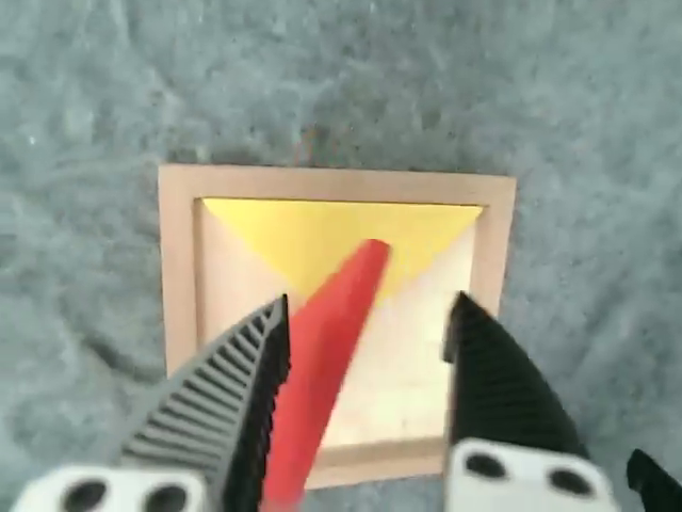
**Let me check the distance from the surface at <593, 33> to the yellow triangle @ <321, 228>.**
Approximately 10.7cm

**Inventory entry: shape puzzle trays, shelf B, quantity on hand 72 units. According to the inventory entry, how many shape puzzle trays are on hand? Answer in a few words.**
72 units

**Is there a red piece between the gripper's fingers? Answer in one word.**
Yes

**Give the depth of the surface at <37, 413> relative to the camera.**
Approximately 15.8cm

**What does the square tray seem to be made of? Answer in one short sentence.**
The square tray seems to be made of wood.

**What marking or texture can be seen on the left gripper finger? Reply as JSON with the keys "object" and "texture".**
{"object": "left gripper finger", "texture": "ridged"}

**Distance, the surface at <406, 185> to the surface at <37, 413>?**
Approximately 14.0cm

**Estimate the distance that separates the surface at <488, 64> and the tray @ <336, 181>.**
Approximately 6.1cm

